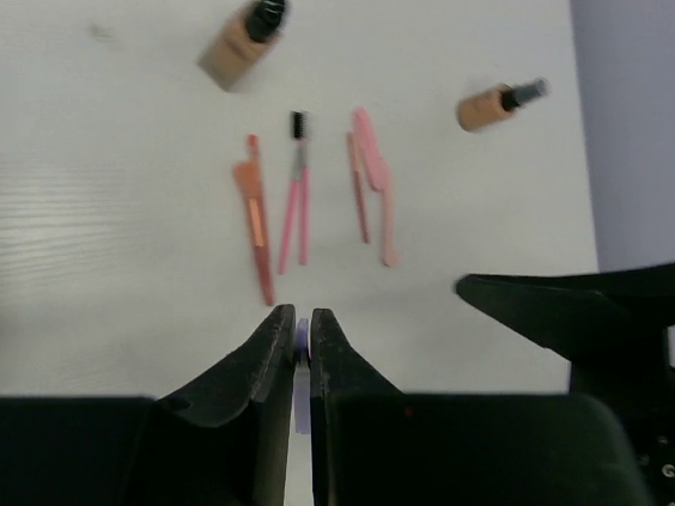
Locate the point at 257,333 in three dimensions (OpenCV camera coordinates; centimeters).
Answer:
(-2.0, 2.0, 11.6)

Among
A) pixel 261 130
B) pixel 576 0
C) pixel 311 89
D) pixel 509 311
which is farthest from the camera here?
pixel 576 0

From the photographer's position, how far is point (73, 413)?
0.105 ft

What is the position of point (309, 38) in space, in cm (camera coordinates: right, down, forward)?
(-2.5, -18.9, 41.5)

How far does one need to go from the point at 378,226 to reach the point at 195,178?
0.179m

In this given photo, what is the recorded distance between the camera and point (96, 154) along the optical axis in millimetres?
313

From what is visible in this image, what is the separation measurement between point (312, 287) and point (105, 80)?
222mm

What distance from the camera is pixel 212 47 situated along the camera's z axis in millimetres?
335

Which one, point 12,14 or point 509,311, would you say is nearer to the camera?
point 509,311

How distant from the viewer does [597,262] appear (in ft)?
2.395

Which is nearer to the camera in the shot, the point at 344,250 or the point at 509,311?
the point at 509,311

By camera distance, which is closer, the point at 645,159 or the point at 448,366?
the point at 448,366

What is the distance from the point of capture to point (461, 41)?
528mm

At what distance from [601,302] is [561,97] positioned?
1.739 feet

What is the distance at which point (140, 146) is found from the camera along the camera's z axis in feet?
1.084

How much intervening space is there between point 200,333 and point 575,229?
525 mm

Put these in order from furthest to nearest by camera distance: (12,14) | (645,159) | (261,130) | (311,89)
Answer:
1. (645,159)
2. (311,89)
3. (261,130)
4. (12,14)

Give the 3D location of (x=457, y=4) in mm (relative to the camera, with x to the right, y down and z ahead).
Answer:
(134, -277, 527)

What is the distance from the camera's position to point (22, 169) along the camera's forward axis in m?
0.289

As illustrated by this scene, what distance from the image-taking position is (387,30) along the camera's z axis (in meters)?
0.466

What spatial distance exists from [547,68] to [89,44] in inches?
21.63

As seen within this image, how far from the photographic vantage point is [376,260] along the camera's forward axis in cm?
44.6

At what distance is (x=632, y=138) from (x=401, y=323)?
0.473 m
